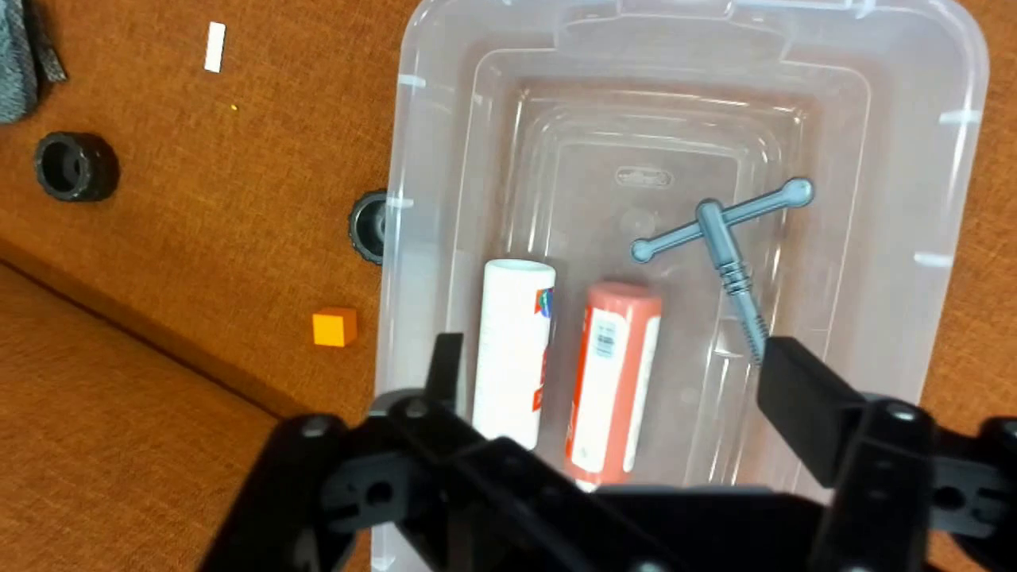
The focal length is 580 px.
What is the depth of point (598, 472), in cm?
44.6
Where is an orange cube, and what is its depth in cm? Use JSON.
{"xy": [334, 326], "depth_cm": 48.1}
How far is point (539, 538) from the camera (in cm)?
7.8
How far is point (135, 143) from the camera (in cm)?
52.3
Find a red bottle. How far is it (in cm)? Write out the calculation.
Location: (611, 382)
Endpoints: (577, 378), (647, 388)
Size in the image = sqrt((647 - 577)^2 + (388 - 378)^2) = 71 px
Physical size: about 5.2 cm
Distance = focal length * physical size / size in the image = 580 * 5.2 / 71 = 42.5 cm
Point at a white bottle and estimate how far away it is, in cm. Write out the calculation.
Location: (512, 357)
Endpoints: (478, 349), (545, 356)
Size in the image = sqrt((545 - 478)^2 + (356 - 349)^2) = 67 px
Physical size: about 5.1 cm
Distance = focal length * physical size / size in the image = 580 * 5.1 / 67 = 44.1 cm
